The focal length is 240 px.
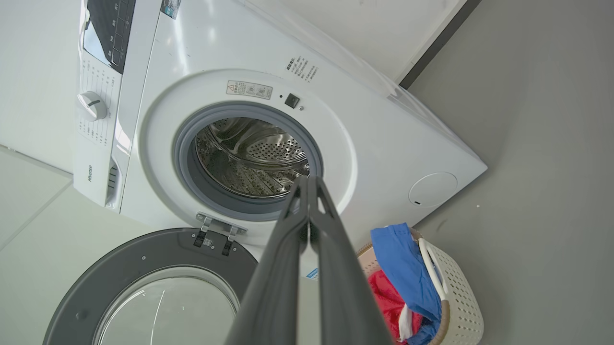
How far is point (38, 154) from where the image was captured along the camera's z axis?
1.237 metres

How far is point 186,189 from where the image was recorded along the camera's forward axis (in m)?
0.595

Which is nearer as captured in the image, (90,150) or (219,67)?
(219,67)

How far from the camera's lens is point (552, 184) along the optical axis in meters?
0.429

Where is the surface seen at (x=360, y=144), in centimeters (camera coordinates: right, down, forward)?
(11.2, -5.2, 48.1)

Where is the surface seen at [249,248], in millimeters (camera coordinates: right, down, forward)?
(-166, 235, 710)

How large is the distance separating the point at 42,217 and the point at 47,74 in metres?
0.653

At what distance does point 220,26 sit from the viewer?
0.356 metres

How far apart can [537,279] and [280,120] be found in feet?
1.792

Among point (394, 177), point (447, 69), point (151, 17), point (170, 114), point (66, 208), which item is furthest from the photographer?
point (66, 208)

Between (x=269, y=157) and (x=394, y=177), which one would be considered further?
(x=269, y=157)

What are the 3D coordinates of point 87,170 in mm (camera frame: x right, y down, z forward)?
(-516, 1, 549)

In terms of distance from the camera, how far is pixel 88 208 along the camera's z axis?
3.910 ft

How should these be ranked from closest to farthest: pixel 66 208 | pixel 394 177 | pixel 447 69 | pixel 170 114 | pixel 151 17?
pixel 151 17 → pixel 170 114 → pixel 394 177 → pixel 447 69 → pixel 66 208

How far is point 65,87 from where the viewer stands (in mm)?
1002

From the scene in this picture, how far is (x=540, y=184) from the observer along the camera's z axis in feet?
1.465

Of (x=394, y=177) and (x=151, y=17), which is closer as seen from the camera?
(x=151, y=17)

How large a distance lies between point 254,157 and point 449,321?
78.7cm

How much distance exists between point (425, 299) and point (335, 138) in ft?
1.111

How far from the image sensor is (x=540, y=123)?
0.490 metres

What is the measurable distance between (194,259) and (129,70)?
0.432 m

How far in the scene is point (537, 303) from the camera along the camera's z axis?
0.378m

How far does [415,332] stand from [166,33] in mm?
692
